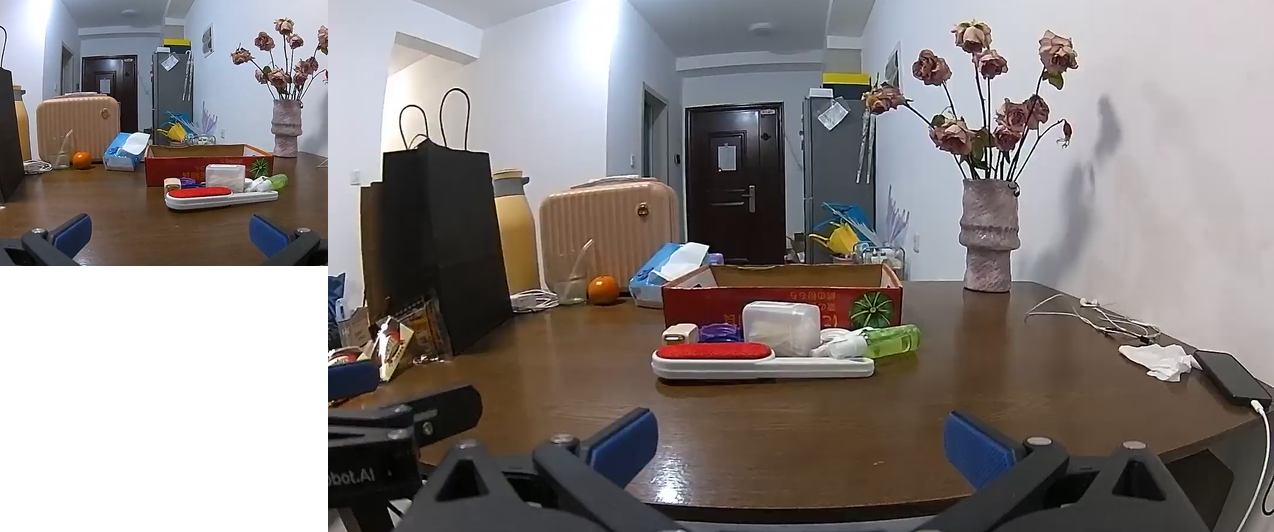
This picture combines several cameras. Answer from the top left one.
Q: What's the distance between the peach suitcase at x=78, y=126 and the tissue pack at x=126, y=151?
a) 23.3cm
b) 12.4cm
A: a) 23.3cm
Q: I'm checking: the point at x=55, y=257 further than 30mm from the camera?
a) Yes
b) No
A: a) Yes
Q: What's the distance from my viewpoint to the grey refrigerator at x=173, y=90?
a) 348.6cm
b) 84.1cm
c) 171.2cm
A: a) 348.6cm
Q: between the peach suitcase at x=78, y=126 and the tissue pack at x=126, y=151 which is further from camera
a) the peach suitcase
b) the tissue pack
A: a) the peach suitcase
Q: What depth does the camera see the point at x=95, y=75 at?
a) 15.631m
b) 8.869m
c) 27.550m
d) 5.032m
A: d) 5.032m
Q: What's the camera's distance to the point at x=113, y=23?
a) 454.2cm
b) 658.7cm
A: a) 454.2cm
